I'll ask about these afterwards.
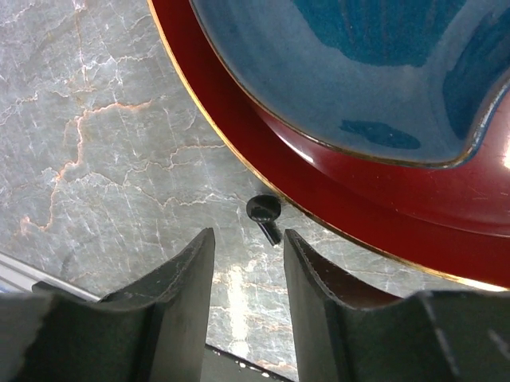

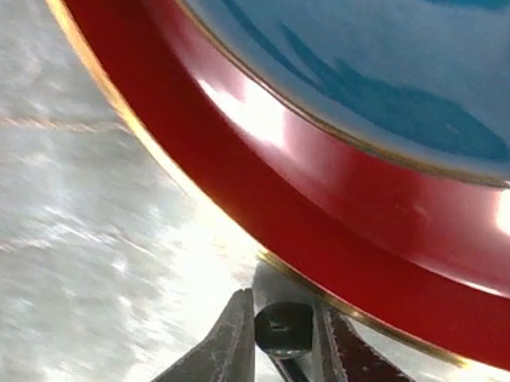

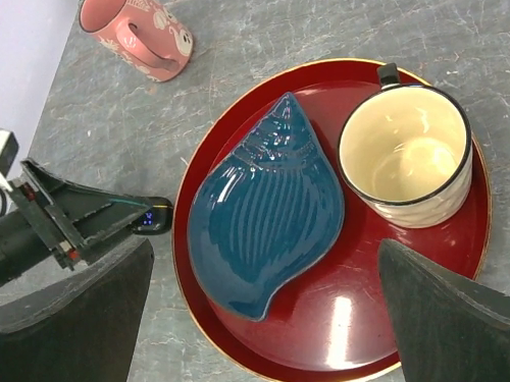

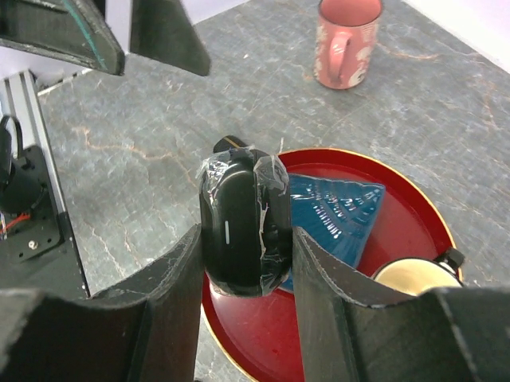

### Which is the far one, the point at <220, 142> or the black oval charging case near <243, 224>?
The point at <220, 142>

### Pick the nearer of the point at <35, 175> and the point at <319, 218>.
The point at <319, 218>

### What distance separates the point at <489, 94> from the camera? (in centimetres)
47.6 cm

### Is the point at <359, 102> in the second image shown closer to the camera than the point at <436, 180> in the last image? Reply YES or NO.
YES

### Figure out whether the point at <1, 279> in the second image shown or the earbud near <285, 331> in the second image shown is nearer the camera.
The earbud near <285, 331> in the second image shown

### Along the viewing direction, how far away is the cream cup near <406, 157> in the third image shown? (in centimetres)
33.2 cm

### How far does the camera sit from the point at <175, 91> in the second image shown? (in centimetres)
13.5 cm

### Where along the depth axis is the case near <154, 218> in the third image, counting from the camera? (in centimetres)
45.5 cm

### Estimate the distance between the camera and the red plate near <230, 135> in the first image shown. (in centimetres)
14.1 cm

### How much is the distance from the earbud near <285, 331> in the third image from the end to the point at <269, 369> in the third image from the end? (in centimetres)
2.5 cm

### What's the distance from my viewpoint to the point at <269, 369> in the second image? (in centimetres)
16.1 cm

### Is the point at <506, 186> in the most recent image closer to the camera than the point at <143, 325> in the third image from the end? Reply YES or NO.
NO

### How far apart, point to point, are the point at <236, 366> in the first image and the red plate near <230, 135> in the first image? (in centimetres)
18.2 cm

